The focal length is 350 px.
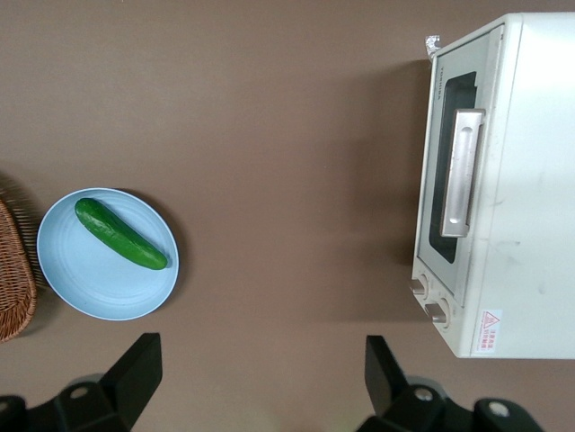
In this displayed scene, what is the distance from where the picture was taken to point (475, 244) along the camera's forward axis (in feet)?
1.18

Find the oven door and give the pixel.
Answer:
(446, 185)

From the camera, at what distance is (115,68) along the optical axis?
502 mm

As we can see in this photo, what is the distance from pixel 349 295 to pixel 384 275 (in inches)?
2.65

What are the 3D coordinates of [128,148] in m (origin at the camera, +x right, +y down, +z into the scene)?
(-0.250, -0.105, 0.530)

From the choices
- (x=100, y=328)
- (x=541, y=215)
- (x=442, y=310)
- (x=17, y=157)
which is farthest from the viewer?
(x=100, y=328)

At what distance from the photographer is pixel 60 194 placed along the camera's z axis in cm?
54.7

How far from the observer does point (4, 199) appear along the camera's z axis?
0.55 meters

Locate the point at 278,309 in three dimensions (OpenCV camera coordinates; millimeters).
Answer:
(-23, 161, 602)

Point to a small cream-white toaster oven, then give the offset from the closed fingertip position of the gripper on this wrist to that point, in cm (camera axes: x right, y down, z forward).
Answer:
[526,172], offset (24.0, -9.7, 18.2)

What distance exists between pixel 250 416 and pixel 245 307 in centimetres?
23.1

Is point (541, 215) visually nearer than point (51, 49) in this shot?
Yes

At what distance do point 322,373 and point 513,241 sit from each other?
0.42 meters

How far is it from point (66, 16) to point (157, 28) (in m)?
0.13

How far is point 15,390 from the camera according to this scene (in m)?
0.64

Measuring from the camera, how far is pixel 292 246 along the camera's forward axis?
574 millimetres

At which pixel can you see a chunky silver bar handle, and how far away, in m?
(459, 172), 0.354 m

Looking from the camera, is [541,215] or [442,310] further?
[442,310]

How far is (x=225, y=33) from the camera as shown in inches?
19.39

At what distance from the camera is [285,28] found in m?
0.49
